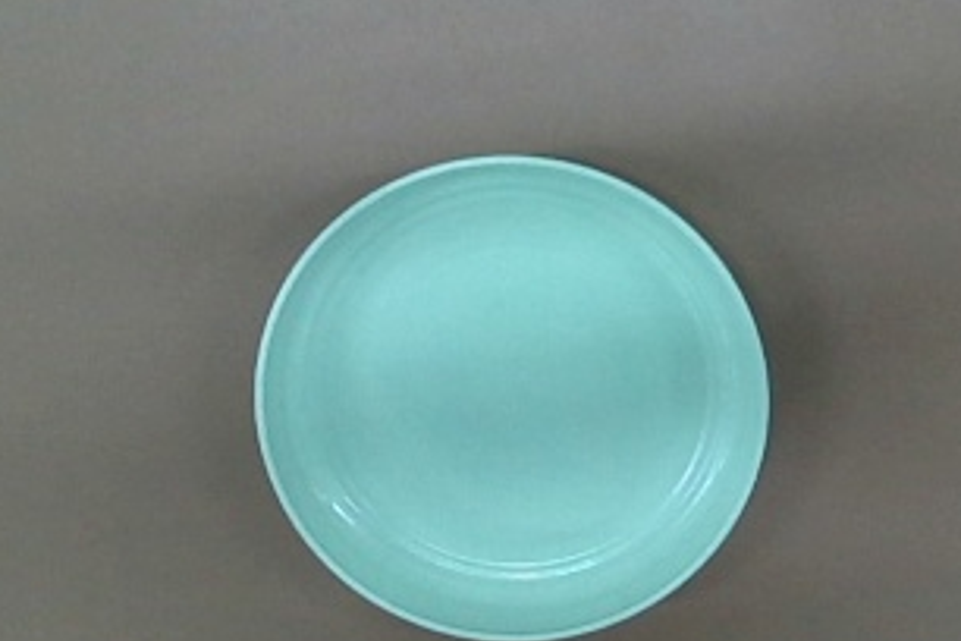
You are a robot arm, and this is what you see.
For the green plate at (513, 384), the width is 20 cm.
